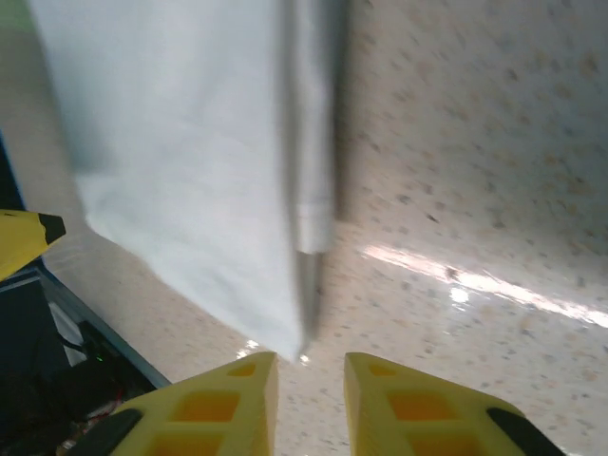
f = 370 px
Find the depth of the surface at (x=143, y=403). Answer in mm. Roughly is fine.
65 mm
Is the surface at (x=474, y=311) or is the surface at (x=135, y=405) the farther one from the camera?
The surface at (x=474, y=311)
i need the depth for the surface at (x=329, y=218)
Answer in mm. Roughly is fine.
145 mm
Please estimate how far the surface at (x=474, y=311) lies from the surface at (x=135, y=405). Answer in mm. Roughly is fine.
107 mm
Could you estimate how far the surface at (x=408, y=218) is from the camera, in mm? Roughly is fine.
132 mm
Length of the straight line joining the surface at (x=408, y=218) and the surface at (x=329, y=218), in mm? Roughly is fine.
31 mm
Give the depth of the surface at (x=278, y=438) relative to the camera. Answer in mm. Roughly is fine.
249 mm
Please estimate how far the surface at (x=59, y=203) lies from the surface at (x=278, y=438). Answer in mm. Roughly is fine.
372 mm
